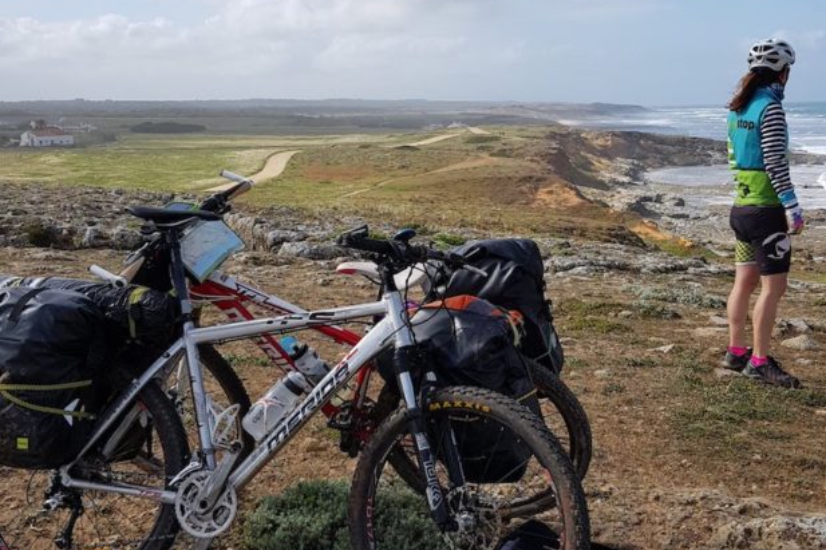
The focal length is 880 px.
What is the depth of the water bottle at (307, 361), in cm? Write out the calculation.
Edge pixels: (280, 338), (323, 378)
Real size ≈ 28.3 cm
Size in the image = √((323 − 280)² + (378 − 338)²) = 59 px
Distance = focal length × real size ÷ size in the image = 880 × 28.3 ÷ 59 = 422.1 cm
